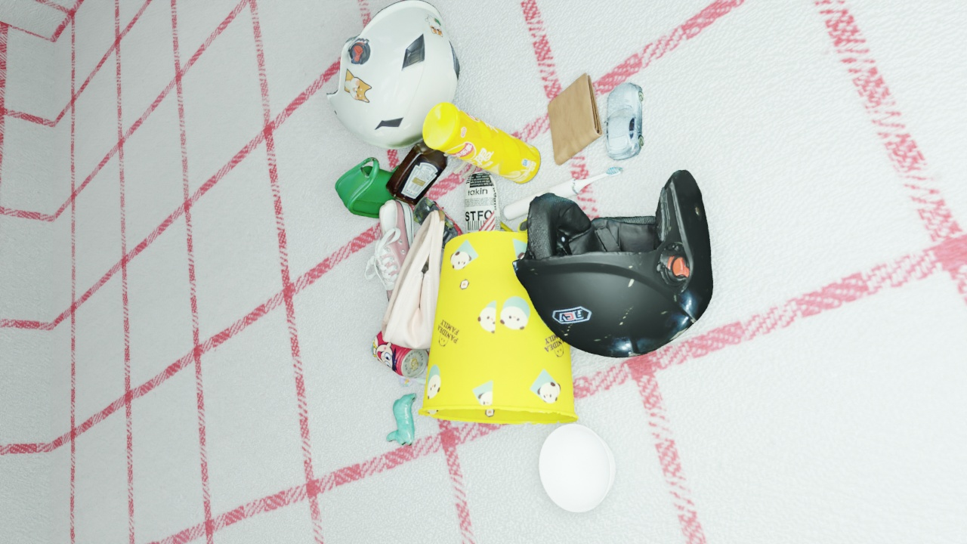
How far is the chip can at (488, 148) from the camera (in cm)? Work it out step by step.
Opposite edges: (425, 118), (536, 173)
Actual span across the line of sight ≈ 19.6 cm
Span in the image = sqrt((536 - 425)^2 + (173 - 118)^2) = 124 px
Focal length ≈ 690 px
Depth = focal length * actual span / span in the image = 690 * 19.6 / 124 = 109.1 cm
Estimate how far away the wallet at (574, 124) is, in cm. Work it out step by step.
Opposite edges: (587, 74), (557, 164)
Actual span across the line of sight ≈ 15.1 cm
Span in the image = sqrt((587 - 557)^2 + (164 - 74)^2) = 95 px
Depth = focal length * actual span / span in the image = 690 * 15.1 / 95 = 109.7 cm
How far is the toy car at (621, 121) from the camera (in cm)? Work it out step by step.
Opposite edges: (624, 82), (624, 159)
Actual span across the line of sight ≈ 11.6 cm
Span in the image = 159 - 82 = 77 px
Depth = focal length * actual span / span in the image = 690 * 11.6 / 77 = 103.9 cm
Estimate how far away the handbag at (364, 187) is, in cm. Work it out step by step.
Opposite edges: (388, 170), (351, 213)
Actual span across the line of sight ≈ 10.8 cm
Span in the image = sqrt((388 - 351)^2 + (213 - 170)^2) = 57 px
Depth = focal length * actual span / span in the image = 690 * 10.8 / 57 = 130.7 cm
